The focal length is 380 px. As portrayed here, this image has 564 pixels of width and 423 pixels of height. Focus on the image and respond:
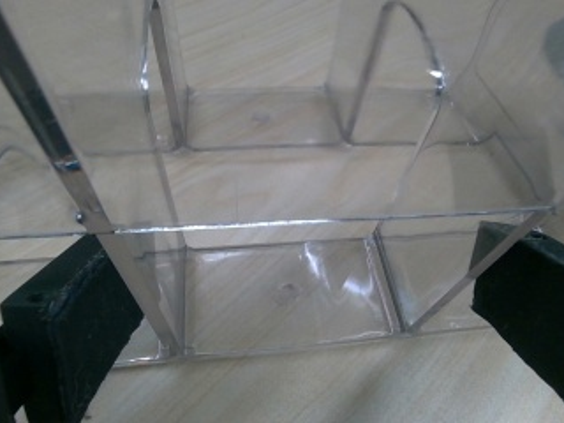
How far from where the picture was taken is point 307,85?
230 millimetres

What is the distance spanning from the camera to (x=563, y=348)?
0.230 feet

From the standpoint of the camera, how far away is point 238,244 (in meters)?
0.159

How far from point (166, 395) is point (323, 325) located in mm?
58

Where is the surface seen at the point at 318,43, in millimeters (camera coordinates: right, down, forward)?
(24, -115, 260)

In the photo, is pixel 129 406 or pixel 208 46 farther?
pixel 208 46

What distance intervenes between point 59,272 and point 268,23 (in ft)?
0.822

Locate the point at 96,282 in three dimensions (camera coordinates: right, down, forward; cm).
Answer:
(-3.5, 1.3, 7.0)

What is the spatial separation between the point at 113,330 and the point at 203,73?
188 millimetres

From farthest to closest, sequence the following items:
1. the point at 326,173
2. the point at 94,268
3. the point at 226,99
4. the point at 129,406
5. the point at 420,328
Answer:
1. the point at 226,99
2. the point at 326,173
3. the point at 420,328
4. the point at 129,406
5. the point at 94,268

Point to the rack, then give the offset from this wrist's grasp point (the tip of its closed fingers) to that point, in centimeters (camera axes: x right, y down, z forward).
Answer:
[282,291], offset (-0.8, 2.3, 3.4)

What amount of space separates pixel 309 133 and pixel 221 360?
123 millimetres

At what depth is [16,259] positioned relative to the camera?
0.146 m

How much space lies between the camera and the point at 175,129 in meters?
0.197

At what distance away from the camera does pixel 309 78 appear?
234 millimetres

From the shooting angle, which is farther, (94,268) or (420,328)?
(420,328)

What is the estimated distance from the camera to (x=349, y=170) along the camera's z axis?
0.190 m

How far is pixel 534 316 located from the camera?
0.077 m
